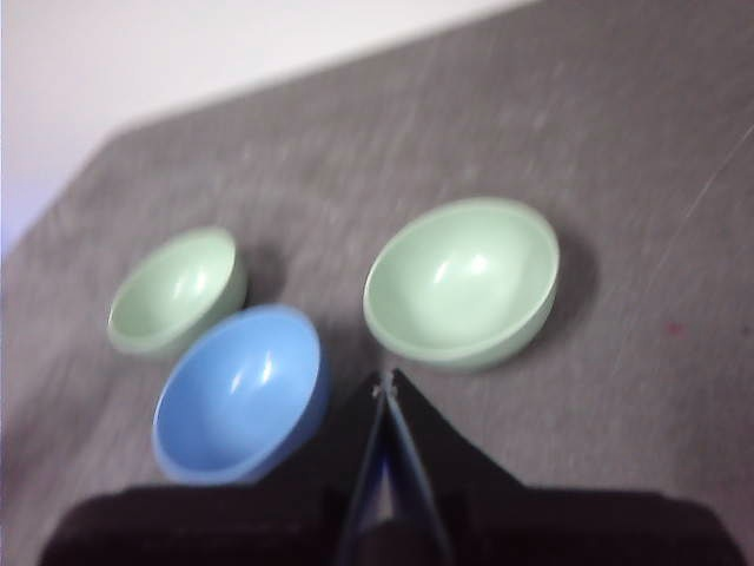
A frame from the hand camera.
Operator: Tell me how far the end effector's fingertips are from the green bowl at x=460, y=289. No need to be exact.
Robot: ~288 mm
